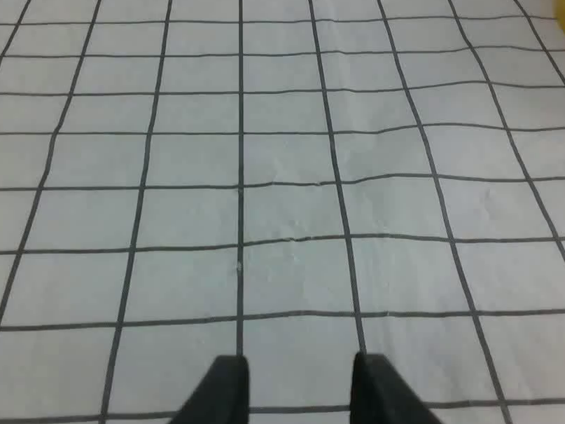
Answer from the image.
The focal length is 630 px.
Q: From the camera, how far is pixel column 308, row 207, in centimeters? Number only.
A: 30.8
Q: What distance is there between pixel column 461, row 240 and pixel column 214, row 118, in centimeters? Number only.
A: 15.2
Q: how far away is pixel column 461, row 240 from the camera in this shot
Use centimeters. Number only.
A: 29.4
Q: Taking depth into account, what's the distance between pixel column 103, row 17 and pixel column 308, row 207, in centimeters? Number only.
A: 22.5
